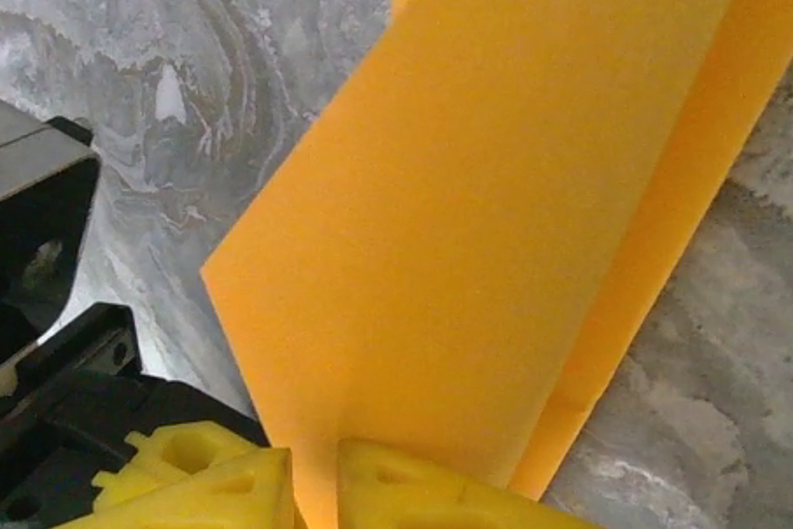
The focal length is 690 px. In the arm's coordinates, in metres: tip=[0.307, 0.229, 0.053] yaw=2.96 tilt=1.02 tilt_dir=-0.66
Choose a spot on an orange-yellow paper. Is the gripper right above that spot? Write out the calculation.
Orange-yellow paper: at (436, 286)
Where the gripper would land: (322, 475)
Offset right in the image ≈ 0.021 m
Offset up in the image ≈ 0.028 m
Image right, in the arm's axes = (cos(yaw), sin(yaw)) = (cos(2.96), sin(2.96)) = (-0.984, 0.181)
Image up, in the arm's axes = (-sin(yaw), cos(yaw)) = (-0.181, -0.984)
Move = offset right × image right + offset up × image up = 0.021 × (-0.984, 0.181) + 0.028 × (-0.181, -0.984) = (-0.026, -0.024) m
New position = tip + move = (0.307, 0.229) + (-0.026, -0.024) = (0.281, 0.205) m
Length of the move = √((-0.026)² + (-0.024)²) = 0.035 m
Lined up (within 0.02 m)? 0.035 ≥ 0.02, so no
